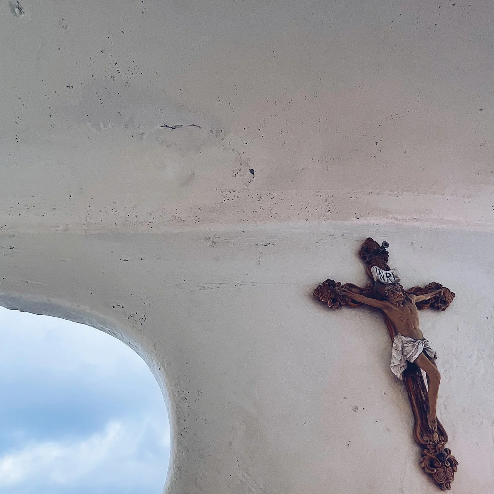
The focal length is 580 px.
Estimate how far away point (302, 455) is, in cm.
51.5
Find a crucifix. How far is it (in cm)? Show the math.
Location: (405, 346)
Opposite edges: (364, 240), (449, 487)
Span in the image = sqrt((449 - 364)**2 + (487 - 240)**2) = 261 px
True span ~ 24.5 cm
Distance from the camera = focal length * true span / span in the image = 580 * 24.5 / 261 = 54.4 cm
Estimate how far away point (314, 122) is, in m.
0.486
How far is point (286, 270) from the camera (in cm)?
57.9
